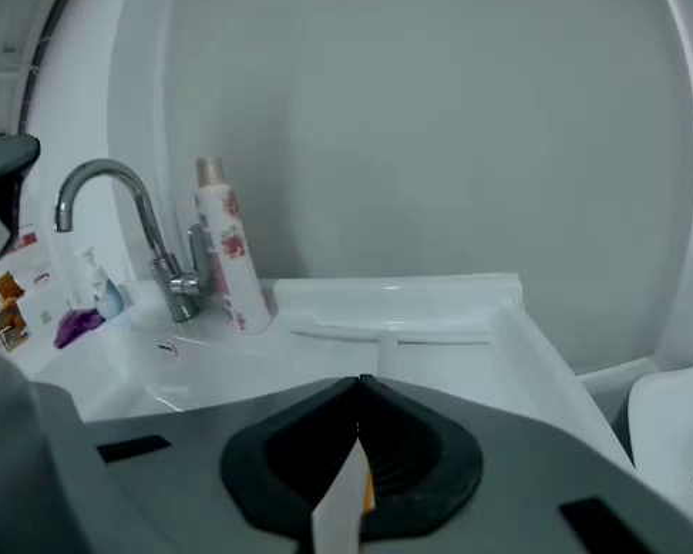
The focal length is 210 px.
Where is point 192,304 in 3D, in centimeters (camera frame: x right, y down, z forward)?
(-24.9, 4.5, 31.0)

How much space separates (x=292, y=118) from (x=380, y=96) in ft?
0.520

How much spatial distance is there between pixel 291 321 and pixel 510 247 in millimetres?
385

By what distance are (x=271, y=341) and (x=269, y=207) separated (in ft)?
0.889

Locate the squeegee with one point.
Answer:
[386, 331]

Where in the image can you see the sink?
(544, 362)

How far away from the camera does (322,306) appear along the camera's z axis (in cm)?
28.2

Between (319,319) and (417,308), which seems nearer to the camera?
(417,308)

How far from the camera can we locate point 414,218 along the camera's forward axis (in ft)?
1.146

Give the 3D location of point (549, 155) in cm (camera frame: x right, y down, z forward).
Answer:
(34.3, -20.5, 24.5)

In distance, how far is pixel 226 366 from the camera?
0.226 m

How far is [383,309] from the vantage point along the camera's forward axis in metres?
0.264

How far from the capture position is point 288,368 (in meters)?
0.219

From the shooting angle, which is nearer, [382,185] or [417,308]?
[417,308]

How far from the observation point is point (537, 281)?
1.078ft

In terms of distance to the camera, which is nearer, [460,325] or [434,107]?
[460,325]

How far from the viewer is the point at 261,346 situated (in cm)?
24.8

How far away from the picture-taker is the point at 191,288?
10.95 inches

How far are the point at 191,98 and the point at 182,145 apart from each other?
0.370ft
